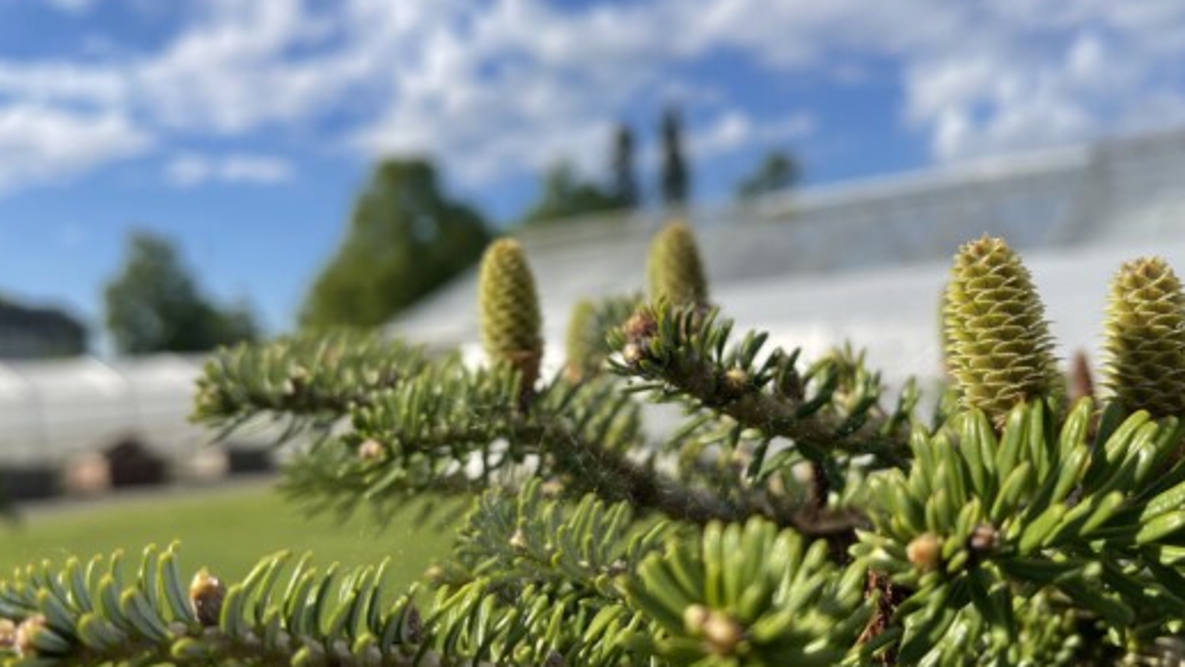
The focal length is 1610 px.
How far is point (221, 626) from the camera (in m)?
0.296
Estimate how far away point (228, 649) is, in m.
0.294
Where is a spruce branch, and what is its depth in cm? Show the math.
Pixel: (759, 386)
Opposite edges: (617, 333), (904, 438)
Span in pixels = √((904 − 617)² + (438 − 333)²) = 306 px
Actual span ≈ 6.9 cm
Distance = focal length × actual span ÷ span in pixels = 1610 × 6.9 ÷ 306 = 36.3 cm
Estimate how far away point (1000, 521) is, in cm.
28.3
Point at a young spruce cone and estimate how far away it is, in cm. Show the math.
Pixel: (998, 331)
Opposite edges: (979, 239), (1005, 418)
Span in pixels = √((1005 − 979)² + (418 − 239)²) = 181 px
Actual span ≈ 3.6 cm
Distance = focal length × actual span ÷ span in pixels = 1610 × 3.6 ÷ 181 = 32.0 cm
